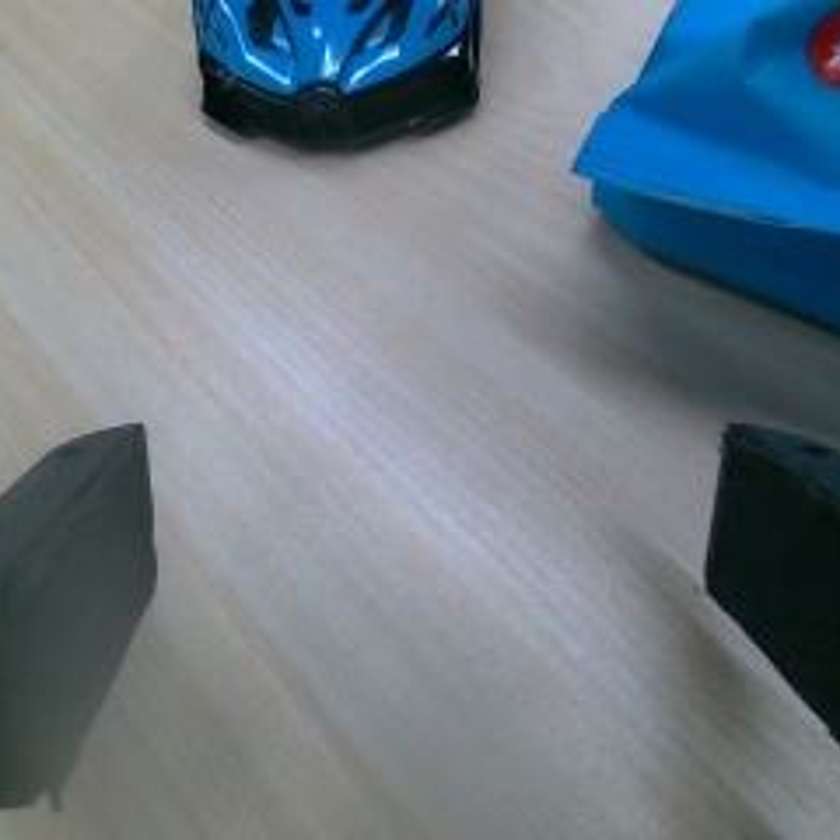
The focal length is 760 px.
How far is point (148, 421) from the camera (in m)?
0.142
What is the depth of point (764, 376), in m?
0.132
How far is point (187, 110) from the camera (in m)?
0.191
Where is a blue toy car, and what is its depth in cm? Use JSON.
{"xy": [337, 75], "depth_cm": 16.4}
